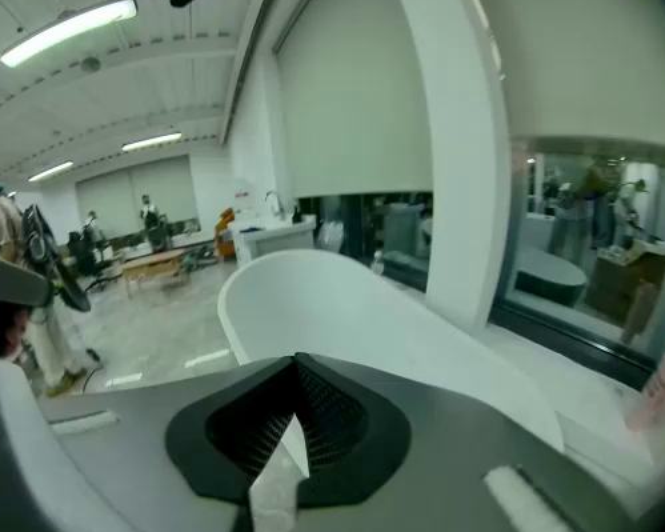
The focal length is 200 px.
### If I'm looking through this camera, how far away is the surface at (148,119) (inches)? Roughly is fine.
85 in

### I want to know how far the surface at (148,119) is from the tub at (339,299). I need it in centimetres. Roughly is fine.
436 cm

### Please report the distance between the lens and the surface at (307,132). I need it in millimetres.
1414 mm

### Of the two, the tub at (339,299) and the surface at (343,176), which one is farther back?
the surface at (343,176)

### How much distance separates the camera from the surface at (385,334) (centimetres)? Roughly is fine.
86 cm

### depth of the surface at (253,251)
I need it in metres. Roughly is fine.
1.17 m

